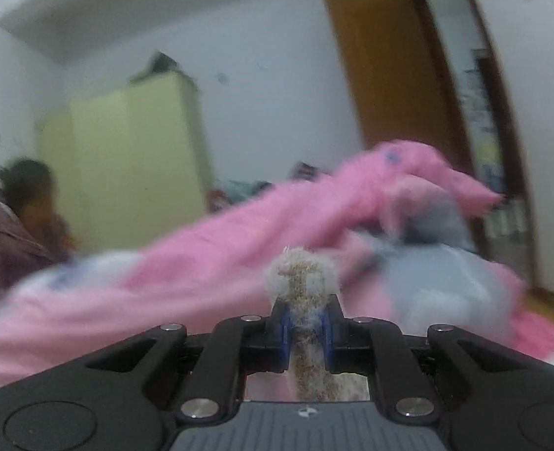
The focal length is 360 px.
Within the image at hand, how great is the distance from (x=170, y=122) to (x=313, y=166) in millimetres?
966

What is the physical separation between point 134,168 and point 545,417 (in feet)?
7.18

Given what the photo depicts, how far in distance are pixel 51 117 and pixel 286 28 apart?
1.71 meters

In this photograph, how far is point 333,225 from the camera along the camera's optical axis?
0.59 meters

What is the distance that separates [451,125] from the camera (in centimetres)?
223.9

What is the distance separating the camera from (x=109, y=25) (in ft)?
7.61

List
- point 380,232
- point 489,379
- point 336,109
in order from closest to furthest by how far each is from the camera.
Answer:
point 489,379 < point 380,232 < point 336,109

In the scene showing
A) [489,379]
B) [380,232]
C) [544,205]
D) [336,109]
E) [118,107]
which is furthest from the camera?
[336,109]

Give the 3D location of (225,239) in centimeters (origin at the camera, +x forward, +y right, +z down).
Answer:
(52.8, -7.5, 2.0)

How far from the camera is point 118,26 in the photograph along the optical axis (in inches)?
91.35

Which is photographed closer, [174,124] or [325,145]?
[174,124]

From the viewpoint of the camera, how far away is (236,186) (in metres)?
2.39

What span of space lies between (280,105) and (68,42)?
1849 mm

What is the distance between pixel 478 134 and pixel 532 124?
2.737ft

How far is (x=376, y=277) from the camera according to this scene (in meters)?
0.58

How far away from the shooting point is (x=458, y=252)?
619 mm

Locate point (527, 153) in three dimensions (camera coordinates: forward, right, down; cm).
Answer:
(143.0, 118.4, -33.8)

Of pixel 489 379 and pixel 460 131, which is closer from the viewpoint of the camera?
pixel 489 379

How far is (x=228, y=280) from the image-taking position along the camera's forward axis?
47.0cm

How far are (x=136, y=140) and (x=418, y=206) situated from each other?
178.8cm

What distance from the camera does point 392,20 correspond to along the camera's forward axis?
6.756 feet

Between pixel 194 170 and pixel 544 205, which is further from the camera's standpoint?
pixel 194 170

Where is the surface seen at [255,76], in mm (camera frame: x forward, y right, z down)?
(2329, -156, -996)
